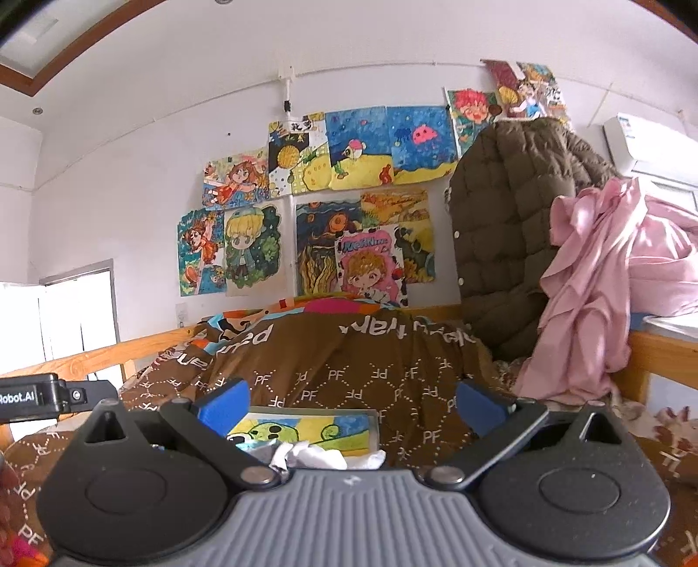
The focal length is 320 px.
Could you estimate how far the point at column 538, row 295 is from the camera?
approx. 64.6 cm
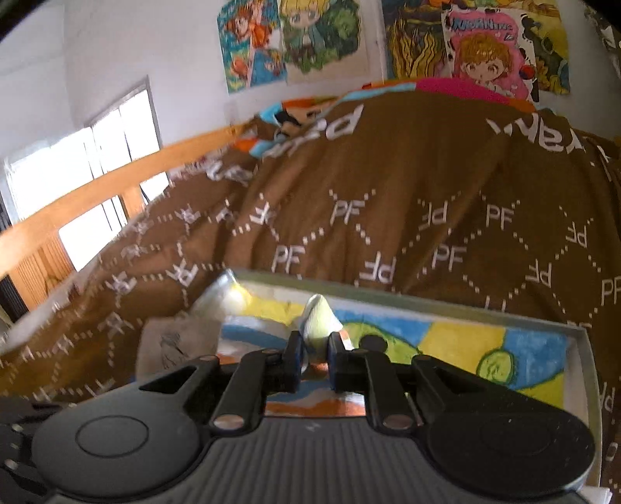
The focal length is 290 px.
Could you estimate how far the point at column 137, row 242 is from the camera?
approx. 34.9 cm
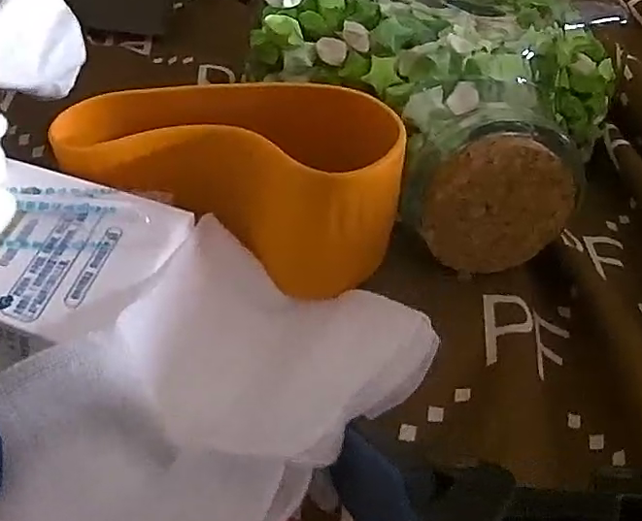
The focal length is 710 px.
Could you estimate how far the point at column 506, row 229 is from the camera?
approx. 20.4 cm
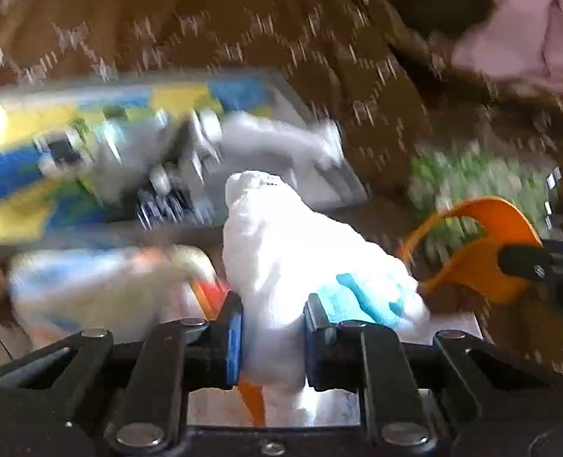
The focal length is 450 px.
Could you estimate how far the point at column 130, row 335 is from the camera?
approx. 21.9 cm
